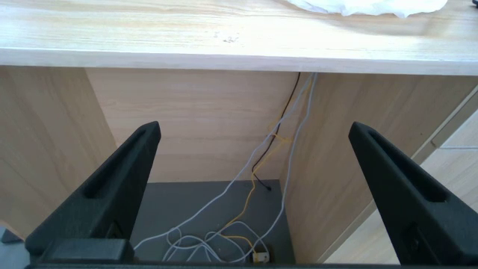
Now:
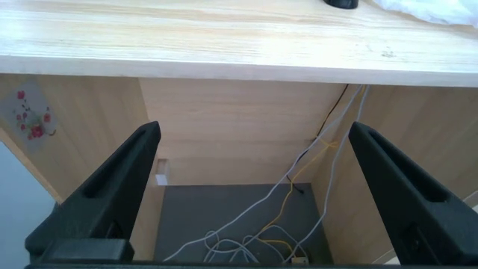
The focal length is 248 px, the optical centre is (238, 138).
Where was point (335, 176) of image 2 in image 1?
[294, 172]
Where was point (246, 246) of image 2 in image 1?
[208, 242]
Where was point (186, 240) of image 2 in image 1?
[148, 235]
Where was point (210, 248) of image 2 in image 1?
[172, 244]
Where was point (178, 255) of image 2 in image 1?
[139, 250]
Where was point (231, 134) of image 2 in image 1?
[189, 131]
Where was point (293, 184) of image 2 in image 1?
[256, 181]
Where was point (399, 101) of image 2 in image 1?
[336, 95]
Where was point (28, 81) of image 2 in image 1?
out of view
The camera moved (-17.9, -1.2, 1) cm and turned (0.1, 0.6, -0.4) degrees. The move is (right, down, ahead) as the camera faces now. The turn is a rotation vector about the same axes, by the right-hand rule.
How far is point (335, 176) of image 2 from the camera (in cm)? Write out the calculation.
In image 1: (294, 172)
Lens distortion: small
Corrected for the turn = (294, 172) rotated by (-0.1, -0.6, 0.4) degrees = (291, 173)
Parallax in x = 291 - 335 = -44 px
Pixels from centre = 291 - 238 = 53 px
Depth = (focal length · move right - pixels from centre · move ahead) / parallax = (248 · (-17.9) - 53 · 1) / (-44) = (-4439.2 - 53) / (-44) = -4492.2 / (-44) = 102.1 cm
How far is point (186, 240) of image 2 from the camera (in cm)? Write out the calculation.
In image 1: (148, 235)
Lens distortion: small
Corrected for the turn = (148, 235) rotated by (-0.1, -0.6, 0.4) degrees = (144, 235)
Parallax in x = 144 - 186 = -42 px
Pixels from centre = 144 - 238 = -94 px
Depth = (focal length · move right - pixels from centre · move ahead) / parallax = (248 · (-17.9) - (-94) · 1) / (-42) = (-4439.2 - (-94)) / (-42) = -4345.2 / (-42) = 103.5 cm
